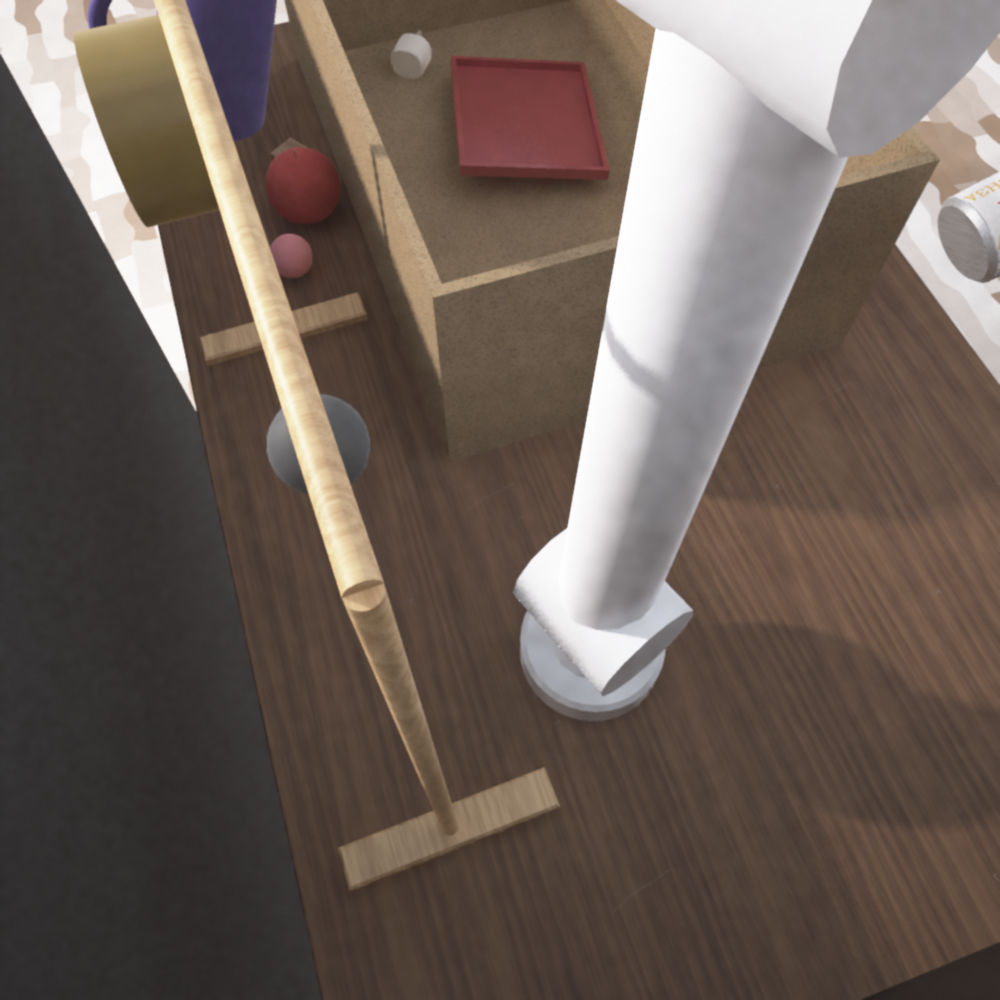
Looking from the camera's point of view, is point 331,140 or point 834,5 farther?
point 331,140

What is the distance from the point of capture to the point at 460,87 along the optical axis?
1002 millimetres

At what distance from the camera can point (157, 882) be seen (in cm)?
73.5

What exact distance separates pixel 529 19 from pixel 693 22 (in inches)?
39.20

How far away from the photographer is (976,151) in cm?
204.8

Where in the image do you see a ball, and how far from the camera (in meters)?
(291,255), 0.869 meters

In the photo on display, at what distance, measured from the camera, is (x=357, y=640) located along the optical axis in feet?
2.36

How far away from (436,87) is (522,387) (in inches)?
19.72

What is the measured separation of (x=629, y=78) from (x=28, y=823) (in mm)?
963

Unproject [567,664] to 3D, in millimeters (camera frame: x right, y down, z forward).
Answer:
(51, 123, 663)

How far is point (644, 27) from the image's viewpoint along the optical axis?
3.396 feet

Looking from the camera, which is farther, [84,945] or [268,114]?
[268,114]

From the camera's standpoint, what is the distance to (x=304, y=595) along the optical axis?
0.74m

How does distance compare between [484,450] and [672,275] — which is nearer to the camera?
[672,275]

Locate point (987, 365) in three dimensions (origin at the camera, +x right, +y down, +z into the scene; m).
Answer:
(0.968, -0.267, 1.760)

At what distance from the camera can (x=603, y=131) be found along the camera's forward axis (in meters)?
1.00

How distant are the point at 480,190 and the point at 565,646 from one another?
565 mm

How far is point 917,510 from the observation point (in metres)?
0.77
